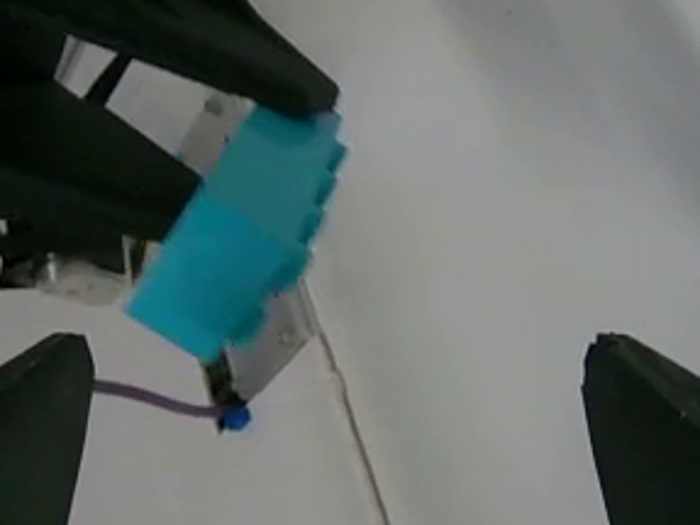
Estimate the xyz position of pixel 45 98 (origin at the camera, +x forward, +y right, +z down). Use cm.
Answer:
(23.7, -7.6, -4.1)

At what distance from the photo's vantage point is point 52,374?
130 mm

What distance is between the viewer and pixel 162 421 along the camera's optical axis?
0.705m

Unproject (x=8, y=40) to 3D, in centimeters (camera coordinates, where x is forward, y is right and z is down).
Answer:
(23.0, -8.3, -5.4)

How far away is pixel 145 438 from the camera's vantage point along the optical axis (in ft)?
2.384

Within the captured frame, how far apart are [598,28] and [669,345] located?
0.136 m

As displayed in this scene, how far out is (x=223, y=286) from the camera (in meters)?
0.172

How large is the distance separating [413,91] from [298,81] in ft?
1.014

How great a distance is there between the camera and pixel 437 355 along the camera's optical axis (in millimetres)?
479

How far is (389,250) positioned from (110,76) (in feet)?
0.682

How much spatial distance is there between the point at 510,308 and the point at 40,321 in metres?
0.612

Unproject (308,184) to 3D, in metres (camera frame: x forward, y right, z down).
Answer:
(0.185, -0.008, -0.015)

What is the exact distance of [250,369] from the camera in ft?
1.952

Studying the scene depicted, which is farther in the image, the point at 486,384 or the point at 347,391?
the point at 347,391

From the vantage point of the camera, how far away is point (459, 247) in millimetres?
468

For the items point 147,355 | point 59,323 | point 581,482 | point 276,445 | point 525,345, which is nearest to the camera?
point 581,482

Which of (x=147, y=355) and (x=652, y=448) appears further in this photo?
(x=147, y=355)

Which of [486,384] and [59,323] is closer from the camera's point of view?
[486,384]

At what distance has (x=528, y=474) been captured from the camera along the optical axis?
428 mm

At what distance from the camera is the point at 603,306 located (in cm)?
39.8

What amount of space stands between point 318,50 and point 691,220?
278mm

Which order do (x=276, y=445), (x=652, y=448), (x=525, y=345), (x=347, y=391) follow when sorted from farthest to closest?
(x=276, y=445) → (x=347, y=391) → (x=525, y=345) → (x=652, y=448)

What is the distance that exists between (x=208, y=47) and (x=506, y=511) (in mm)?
308
